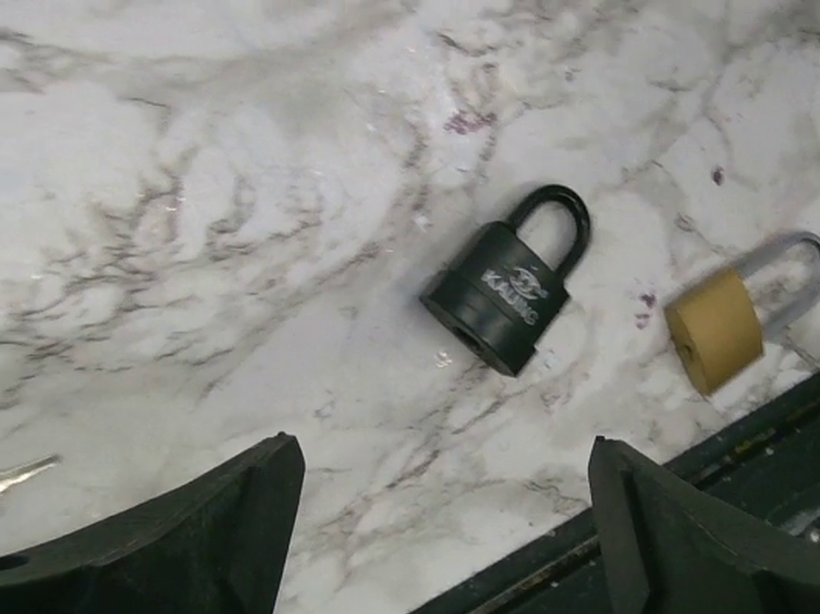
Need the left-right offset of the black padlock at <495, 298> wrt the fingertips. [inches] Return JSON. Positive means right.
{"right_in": 0.7}
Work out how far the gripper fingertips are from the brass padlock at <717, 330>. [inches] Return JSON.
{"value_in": 8.9}
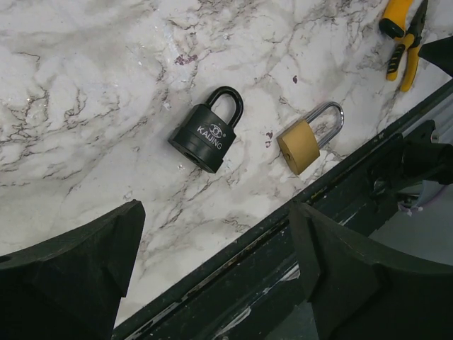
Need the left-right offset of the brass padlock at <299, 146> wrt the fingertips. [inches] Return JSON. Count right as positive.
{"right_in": 3.7}
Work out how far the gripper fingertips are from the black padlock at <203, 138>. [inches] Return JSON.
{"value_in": 5.2}
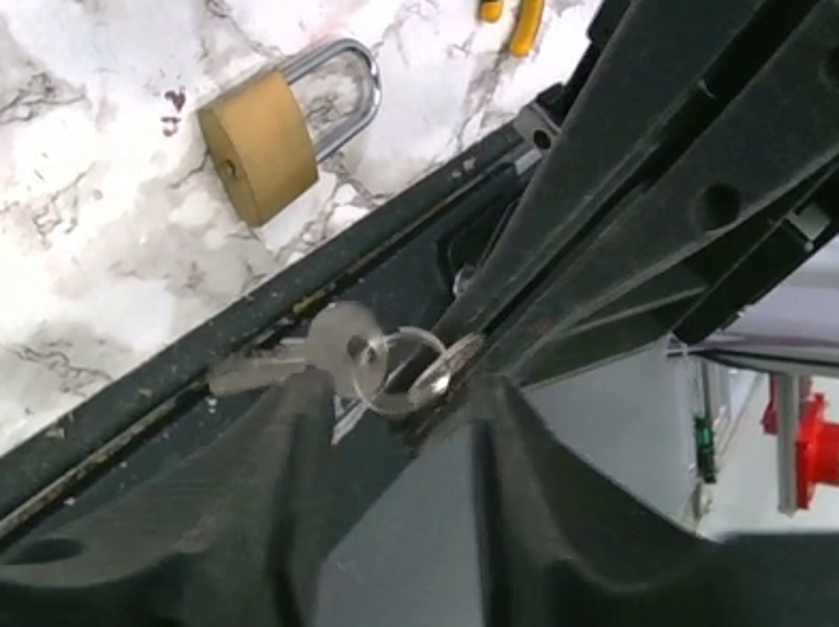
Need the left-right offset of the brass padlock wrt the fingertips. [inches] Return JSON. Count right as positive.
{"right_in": -2.7}
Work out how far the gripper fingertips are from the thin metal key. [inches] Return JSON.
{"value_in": 0.9}
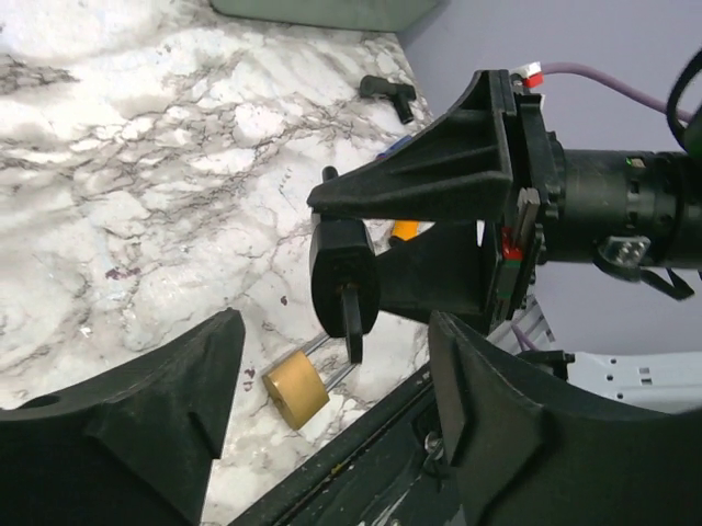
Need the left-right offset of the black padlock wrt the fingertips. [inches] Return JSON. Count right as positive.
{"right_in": 0.1}
